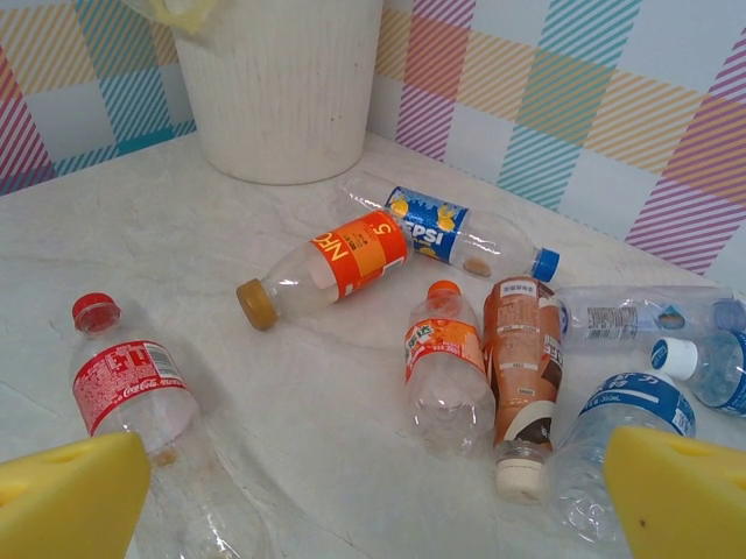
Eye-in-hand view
The Pepsi bottle at [434, 227] is how far from the camera, in cm? Just the number. -> 43.8
Compute the lateral displacement of the Coca-Cola bottle at [128, 390] from the center of the fingertips. Report lengths in cm. Just the number. Positive means left. -> 14.4
In which direction and by how much should the end effector translate sideways to align with the Pepsi bottle at [434, 227], in cm? Just the number. Positive means left. -> -6.0
Tell me the along-axis distance from the gripper's tips to the Coca-Cola bottle at [128, 390]. Report lengths in cm. Just the number. -> 14.4
